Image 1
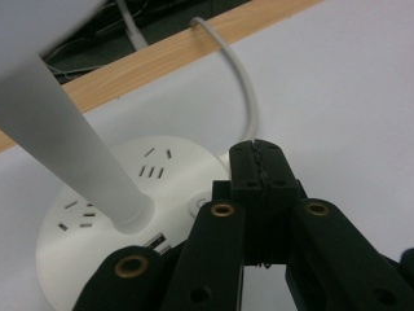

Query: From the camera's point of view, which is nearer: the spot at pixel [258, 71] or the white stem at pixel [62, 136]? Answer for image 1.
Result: The white stem at pixel [62, 136]
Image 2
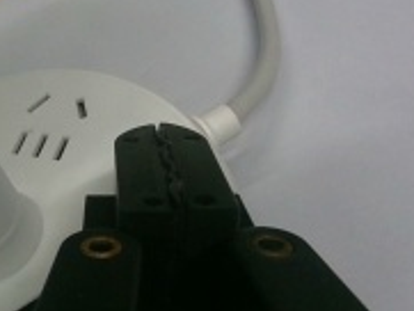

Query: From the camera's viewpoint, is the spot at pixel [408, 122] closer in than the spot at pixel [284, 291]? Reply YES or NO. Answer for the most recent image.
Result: NO
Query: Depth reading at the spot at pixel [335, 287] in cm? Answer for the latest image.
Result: Approx. 6.9 cm
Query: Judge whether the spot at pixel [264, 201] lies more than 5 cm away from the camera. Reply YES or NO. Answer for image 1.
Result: YES
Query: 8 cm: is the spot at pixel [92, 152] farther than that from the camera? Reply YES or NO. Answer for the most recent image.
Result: YES
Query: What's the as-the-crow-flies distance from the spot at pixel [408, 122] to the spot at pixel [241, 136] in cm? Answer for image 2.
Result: Approx. 4.9 cm
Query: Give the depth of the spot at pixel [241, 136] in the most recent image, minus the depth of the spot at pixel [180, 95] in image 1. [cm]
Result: -9.2 cm
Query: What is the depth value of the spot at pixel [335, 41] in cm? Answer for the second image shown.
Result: Approx. 18.4 cm
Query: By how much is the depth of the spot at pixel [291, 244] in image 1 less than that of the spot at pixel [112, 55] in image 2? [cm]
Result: 11.1 cm
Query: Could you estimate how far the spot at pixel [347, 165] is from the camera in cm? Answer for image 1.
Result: Approx. 18.3 cm
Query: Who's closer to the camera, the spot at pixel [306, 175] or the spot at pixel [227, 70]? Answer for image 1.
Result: The spot at pixel [306, 175]
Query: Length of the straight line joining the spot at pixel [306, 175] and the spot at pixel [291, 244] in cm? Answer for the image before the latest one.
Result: Approx. 11.6 cm
